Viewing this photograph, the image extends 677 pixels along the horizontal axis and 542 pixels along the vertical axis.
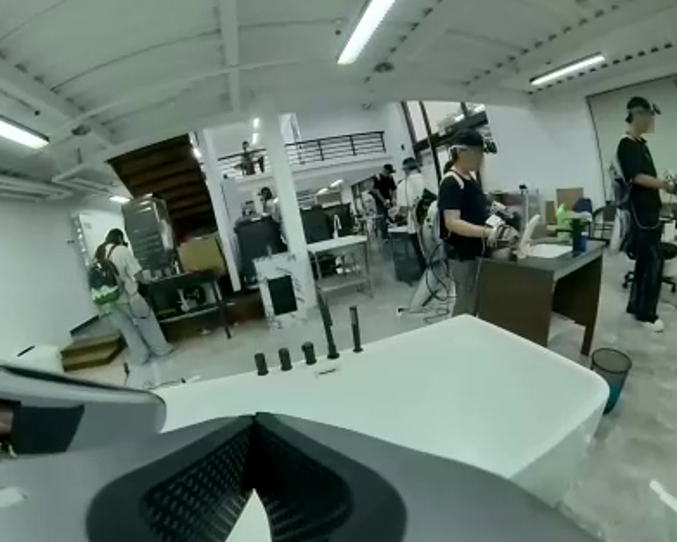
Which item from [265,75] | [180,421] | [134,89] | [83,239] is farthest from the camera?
[83,239]

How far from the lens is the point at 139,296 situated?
2088mm

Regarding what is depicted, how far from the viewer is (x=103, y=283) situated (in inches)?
71.42

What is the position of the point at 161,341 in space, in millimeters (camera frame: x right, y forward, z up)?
(-1910, 2355, -796)

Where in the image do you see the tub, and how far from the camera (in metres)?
[431,385], 0.926 metres

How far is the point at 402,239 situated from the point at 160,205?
11.356 feet

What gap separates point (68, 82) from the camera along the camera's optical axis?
1156 mm

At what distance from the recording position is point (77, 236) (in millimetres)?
3032

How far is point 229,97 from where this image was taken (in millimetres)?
2728

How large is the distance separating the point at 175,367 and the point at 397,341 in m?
2.214

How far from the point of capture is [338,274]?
376.8 cm

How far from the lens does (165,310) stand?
2.790m

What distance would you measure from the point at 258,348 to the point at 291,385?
1.652 m

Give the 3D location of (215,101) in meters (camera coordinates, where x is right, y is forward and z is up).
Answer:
(-1.400, 2.704, 2.180)

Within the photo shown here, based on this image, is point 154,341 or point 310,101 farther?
point 310,101

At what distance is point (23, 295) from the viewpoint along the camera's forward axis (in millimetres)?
1722

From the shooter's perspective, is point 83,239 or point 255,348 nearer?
point 255,348

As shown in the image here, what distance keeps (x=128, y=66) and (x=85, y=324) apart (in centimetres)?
395.8
